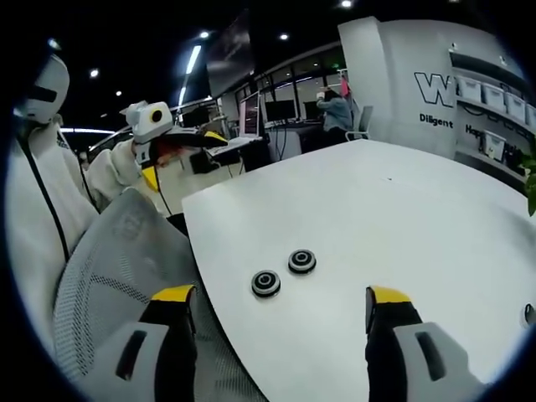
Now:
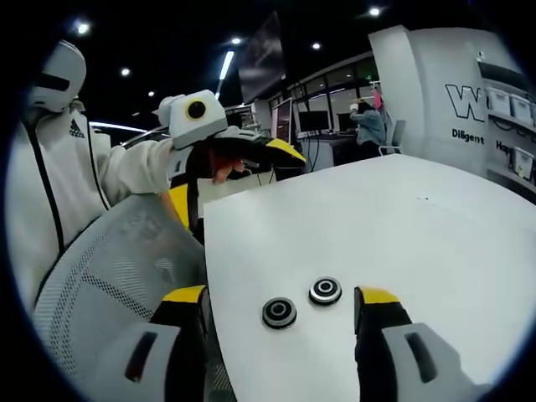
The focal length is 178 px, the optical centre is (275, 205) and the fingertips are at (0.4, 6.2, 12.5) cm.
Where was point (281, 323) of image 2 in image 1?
[268, 291]
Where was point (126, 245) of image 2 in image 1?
[122, 243]
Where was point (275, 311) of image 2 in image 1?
[262, 281]
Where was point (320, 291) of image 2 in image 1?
[297, 261]
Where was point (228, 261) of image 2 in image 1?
[212, 246]
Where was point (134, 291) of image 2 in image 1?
[136, 283]
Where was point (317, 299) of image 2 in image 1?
[296, 268]
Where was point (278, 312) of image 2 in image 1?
[265, 282]
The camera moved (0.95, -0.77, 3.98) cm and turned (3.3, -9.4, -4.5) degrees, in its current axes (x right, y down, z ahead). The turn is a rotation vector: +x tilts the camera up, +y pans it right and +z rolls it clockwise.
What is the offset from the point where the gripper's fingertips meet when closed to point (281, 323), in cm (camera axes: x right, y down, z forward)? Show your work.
Match in image 1: (268, 291)
Lens distortion: too large to triangulate
Depth by eye ~ 17.1 cm
Right of the camera ~ 0.6 cm
Down from the camera ~ 13.5 cm
Offset = (right, down, depth) - fingertips = (0.6, 13.5, 17.1) - (0.4, 6.2, 12.5) = (0.2, 7.3, 4.6) cm
Between the fingers? no
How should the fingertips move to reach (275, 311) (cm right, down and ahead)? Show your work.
Match in image 1: (262, 281)
Lens distortion: too large to triangulate
Depth by eye ~ 18.6 cm
Right of the camera ~ 0.0 cm
Down from the camera ~ 12.7 cm
Offset = (right, down, depth) - fingertips = (0.0, 12.7, 18.6) - (0.4, 6.2, 12.5) = (-0.4, 6.5, 6.1) cm
Between the fingers? no
